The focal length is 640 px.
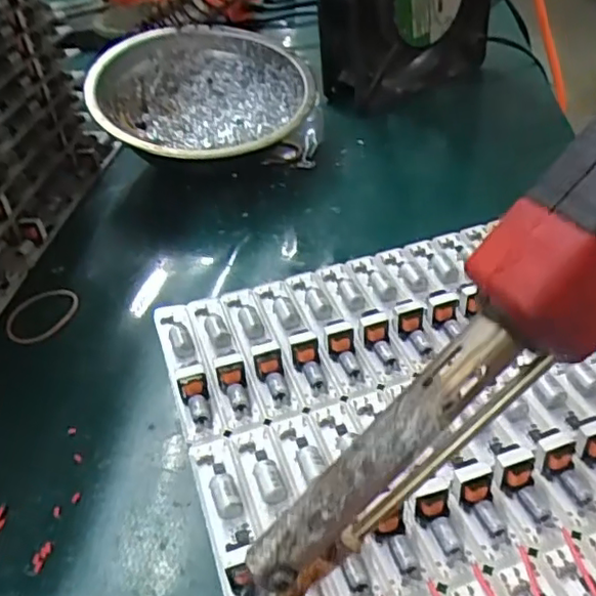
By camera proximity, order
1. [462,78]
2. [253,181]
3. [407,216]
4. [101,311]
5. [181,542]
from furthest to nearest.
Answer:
1. [462,78]
2. [253,181]
3. [407,216]
4. [101,311]
5. [181,542]

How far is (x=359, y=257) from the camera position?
0.305m

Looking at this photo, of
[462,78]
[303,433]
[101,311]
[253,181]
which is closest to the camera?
[303,433]

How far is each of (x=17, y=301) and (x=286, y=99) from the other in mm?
205

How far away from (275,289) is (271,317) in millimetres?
21

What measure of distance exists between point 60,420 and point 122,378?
0.093 ft

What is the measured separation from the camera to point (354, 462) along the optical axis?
5.87 inches

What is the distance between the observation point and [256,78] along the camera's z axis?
42.4cm

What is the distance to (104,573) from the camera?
198 mm

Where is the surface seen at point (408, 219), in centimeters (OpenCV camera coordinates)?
(5.7, -4.0, 32.7)

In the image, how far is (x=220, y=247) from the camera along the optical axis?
32.8 centimetres

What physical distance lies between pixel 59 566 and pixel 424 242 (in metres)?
0.206

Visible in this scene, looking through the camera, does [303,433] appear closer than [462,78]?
Yes

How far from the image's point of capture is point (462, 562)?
0.190 meters

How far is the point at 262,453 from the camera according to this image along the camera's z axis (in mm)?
224

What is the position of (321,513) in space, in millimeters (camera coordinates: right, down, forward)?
(5, 51, 150)

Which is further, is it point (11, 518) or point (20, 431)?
point (20, 431)

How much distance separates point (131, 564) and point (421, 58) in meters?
0.374

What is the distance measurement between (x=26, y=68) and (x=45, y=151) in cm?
4.7

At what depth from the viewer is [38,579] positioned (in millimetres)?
198

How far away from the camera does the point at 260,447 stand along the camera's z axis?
0.742ft

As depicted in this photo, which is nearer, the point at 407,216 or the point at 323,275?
the point at 323,275

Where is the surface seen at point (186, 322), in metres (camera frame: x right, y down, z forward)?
(-0.048, 0.010, 0.275)
